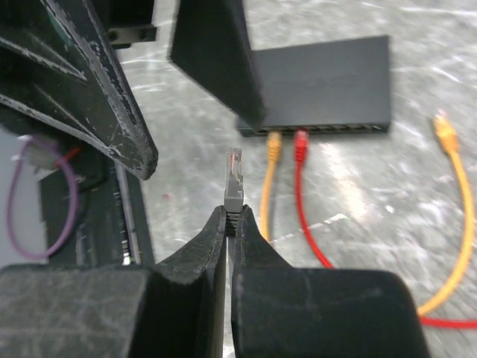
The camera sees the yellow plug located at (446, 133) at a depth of 27.3cm.
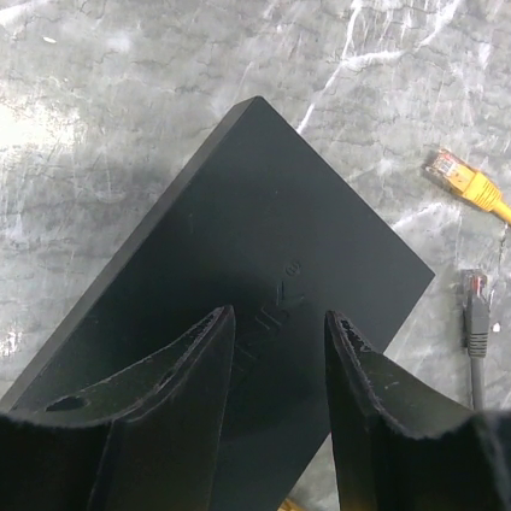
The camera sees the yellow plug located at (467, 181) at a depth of 21.5cm.
